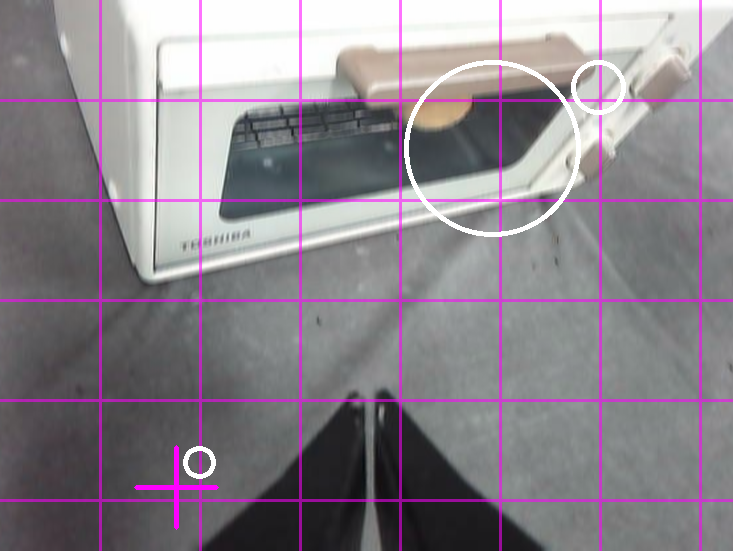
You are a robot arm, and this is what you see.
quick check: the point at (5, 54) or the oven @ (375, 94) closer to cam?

oven @ (375, 94)

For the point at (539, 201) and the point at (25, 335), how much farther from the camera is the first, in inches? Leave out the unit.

7.5

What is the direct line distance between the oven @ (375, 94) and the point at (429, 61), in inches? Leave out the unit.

1.4

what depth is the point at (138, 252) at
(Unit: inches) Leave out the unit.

13.0

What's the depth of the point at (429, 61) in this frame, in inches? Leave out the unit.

10.4

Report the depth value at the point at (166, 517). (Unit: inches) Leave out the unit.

12.4

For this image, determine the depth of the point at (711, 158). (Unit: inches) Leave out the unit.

25.7

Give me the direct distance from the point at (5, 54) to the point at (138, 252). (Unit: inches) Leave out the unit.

9.0

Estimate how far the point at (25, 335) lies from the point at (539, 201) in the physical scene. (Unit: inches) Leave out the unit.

16.0

